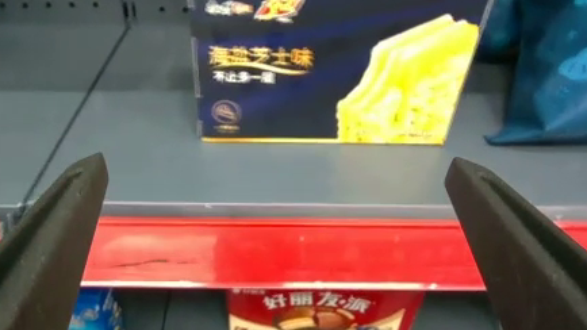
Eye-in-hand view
In this image, which is closer: the dark blue box at (x=338, y=56) or the spot at (x=452, y=300)? the dark blue box at (x=338, y=56)
At what distance from the camera does the spot at (x=537, y=290) appear? I need it in metres. 0.089 m
Which is further into the scene, the spot at (x=492, y=46) or the spot at (x=150, y=222)? the spot at (x=492, y=46)
distance camera the spot at (x=156, y=160)
I need it in metres. 0.272 m
